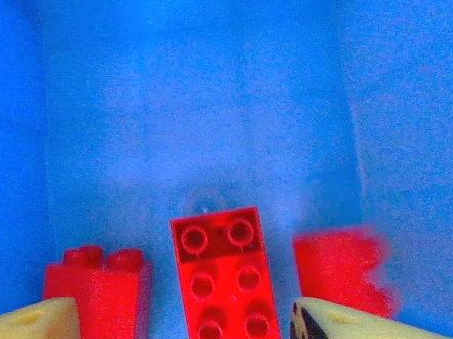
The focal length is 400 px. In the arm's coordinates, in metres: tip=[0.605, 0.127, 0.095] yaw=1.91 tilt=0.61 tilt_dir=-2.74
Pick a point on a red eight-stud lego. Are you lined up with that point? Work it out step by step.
Red eight-stud lego: at (228, 304)
Spot straight below the gripper: (189, 290)
Error right in the image ≈ 0.013 m
Error up in the image ≈ -0.005 m
Image right, in the arm's axes = (cos(yaw), sin(yaw)) = (cos(1.91), sin(1.91)) = (-0.333, 0.943)
Image up, in the arm's axes = (-sin(yaw), cos(yaw)) = (-0.943, -0.333)
Move = error right × image right + error up × image up = 0.013 × (-0.333, 0.943) + (-0.005) × (-0.943, -0.333) = (0.000, 0.014) m
New position = tip + move = (0.605, 0.127) + (0.000, 0.014) = (0.605, 0.141) m
Length of the move = √(0.000² + 0.014²) = 0.014 m
Lined up (within 0.02 m)? 0.014 < 0.02, so yes
